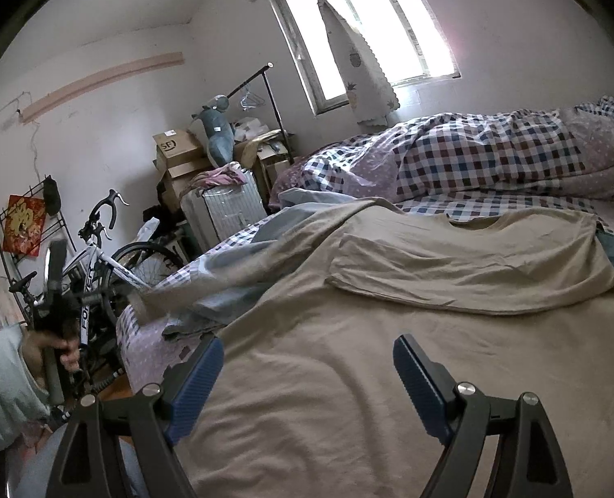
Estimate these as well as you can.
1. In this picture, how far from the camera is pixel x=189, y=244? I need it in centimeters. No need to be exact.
about 165 cm
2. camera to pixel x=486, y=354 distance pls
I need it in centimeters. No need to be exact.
about 19 cm
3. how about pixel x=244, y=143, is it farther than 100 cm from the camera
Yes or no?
yes
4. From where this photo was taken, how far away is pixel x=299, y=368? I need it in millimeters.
about 259 mm
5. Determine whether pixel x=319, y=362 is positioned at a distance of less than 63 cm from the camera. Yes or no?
yes
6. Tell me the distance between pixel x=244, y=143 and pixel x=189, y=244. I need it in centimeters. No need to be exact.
about 80 cm
